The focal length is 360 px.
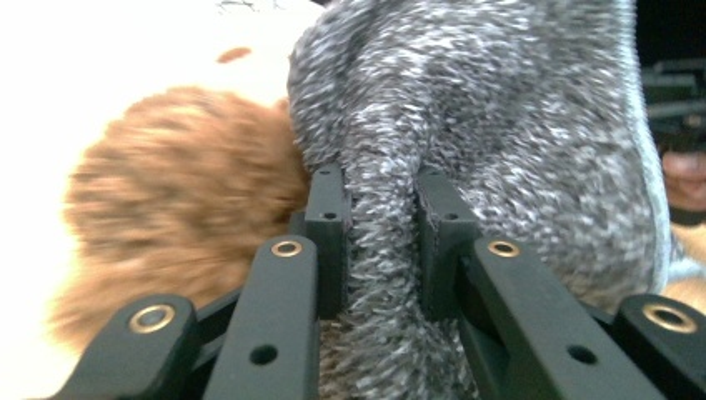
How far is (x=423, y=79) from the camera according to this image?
0.107 meters

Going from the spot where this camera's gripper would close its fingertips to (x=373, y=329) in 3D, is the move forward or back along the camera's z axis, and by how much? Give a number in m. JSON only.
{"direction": "back", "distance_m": 0.021}

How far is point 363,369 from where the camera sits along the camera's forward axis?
8.6 cm

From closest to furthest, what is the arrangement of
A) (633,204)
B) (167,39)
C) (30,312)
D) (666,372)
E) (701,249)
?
(666,372) < (633,204) < (30,312) < (701,249) < (167,39)

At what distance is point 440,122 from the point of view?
0.372ft

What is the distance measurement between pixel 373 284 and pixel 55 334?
172 millimetres

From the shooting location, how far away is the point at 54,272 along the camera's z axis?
0.617ft

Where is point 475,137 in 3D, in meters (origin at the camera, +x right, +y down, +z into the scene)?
(0.041, -0.021, 0.121)

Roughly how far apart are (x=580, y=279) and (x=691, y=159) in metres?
0.208

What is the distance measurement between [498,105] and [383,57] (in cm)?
4.1

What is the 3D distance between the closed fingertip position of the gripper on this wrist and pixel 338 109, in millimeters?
28

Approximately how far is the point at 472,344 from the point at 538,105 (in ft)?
0.274

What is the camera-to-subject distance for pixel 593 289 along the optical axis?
0.111 metres

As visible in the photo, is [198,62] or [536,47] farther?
[198,62]

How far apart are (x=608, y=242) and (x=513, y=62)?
2.45 inches

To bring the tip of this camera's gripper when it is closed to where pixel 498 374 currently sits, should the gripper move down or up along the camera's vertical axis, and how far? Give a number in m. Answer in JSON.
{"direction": "down", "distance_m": 0.036}

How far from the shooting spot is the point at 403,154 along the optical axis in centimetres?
10.0

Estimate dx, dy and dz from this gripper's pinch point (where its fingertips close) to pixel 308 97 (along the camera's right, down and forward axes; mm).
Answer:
(-19, -29, 10)

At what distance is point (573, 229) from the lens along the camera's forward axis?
108 millimetres

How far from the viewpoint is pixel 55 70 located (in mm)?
305

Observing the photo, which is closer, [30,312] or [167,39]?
[30,312]

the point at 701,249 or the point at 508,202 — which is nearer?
the point at 508,202

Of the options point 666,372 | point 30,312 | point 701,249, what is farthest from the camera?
point 701,249

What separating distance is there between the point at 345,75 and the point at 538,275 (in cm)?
8.3

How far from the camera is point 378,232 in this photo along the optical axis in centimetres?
9.2

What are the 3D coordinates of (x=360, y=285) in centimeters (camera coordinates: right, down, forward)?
(0.2, 2.1, 8.9)

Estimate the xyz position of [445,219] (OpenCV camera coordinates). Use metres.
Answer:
(0.021, 0.004, 0.081)
